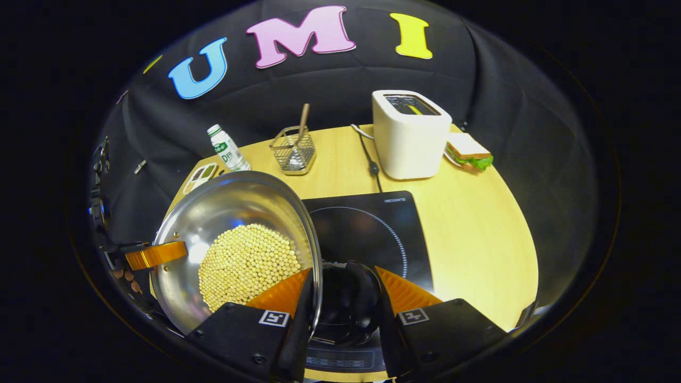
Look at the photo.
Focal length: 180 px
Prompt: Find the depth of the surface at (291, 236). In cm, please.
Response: 18

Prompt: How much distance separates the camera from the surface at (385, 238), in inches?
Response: 9

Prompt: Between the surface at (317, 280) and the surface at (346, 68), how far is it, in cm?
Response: 72

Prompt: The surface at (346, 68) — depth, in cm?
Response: 48

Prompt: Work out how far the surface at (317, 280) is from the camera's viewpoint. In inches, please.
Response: 4

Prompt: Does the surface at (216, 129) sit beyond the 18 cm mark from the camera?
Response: Yes.

